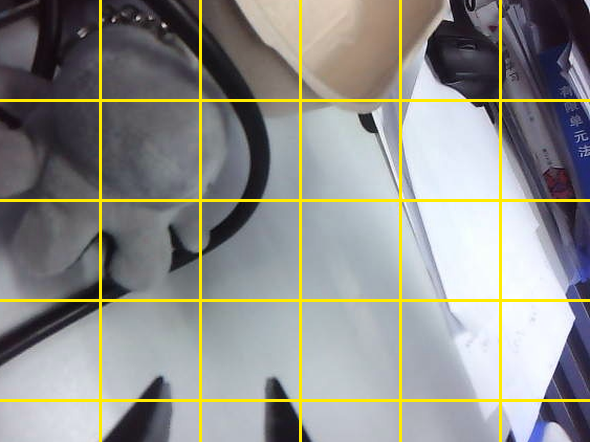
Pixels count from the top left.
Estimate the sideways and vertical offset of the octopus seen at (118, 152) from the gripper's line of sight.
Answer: Left by 1.2 in and up by 1.1 in.
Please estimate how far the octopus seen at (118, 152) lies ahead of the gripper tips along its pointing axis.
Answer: ~2.1 in.
